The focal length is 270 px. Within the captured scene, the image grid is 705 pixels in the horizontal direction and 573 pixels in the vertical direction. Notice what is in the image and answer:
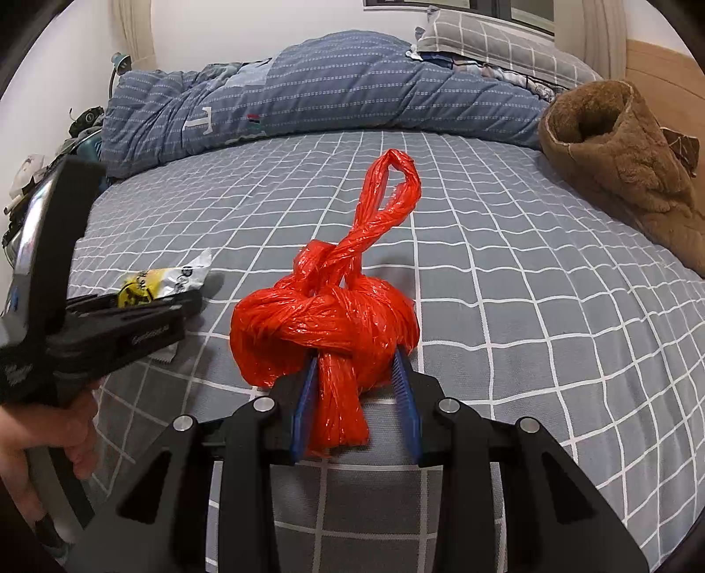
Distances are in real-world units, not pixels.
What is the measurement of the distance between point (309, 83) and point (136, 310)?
0.647 metres

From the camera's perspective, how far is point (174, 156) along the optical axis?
0.657m

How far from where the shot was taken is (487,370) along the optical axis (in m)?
0.146

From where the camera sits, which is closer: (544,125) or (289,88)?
(544,125)

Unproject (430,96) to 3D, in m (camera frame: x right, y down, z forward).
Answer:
(0.167, -0.446, 0.505)

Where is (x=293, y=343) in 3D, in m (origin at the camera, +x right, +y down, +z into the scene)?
(-0.025, 0.021, 0.101)

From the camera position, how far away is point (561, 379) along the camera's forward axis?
132 millimetres

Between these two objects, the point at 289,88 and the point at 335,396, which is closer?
the point at 335,396

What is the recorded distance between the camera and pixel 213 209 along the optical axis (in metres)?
0.347

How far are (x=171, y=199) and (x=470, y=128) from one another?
68.3 centimetres

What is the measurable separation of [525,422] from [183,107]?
99.2cm

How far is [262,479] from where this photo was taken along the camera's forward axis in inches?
1.84

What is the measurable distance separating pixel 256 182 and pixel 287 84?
340 mm

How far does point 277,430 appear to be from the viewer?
6.5 cm

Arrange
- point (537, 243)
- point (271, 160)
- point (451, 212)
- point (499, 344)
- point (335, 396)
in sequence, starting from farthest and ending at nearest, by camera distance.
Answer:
1. point (271, 160)
2. point (451, 212)
3. point (537, 243)
4. point (499, 344)
5. point (335, 396)

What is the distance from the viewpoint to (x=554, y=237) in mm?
244

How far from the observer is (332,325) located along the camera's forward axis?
103 mm

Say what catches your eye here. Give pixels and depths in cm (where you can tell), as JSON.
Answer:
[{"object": "brown fleece garment", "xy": [617, 163]}, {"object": "knotted red plastic bag", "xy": [326, 326], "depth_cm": 10.3}]
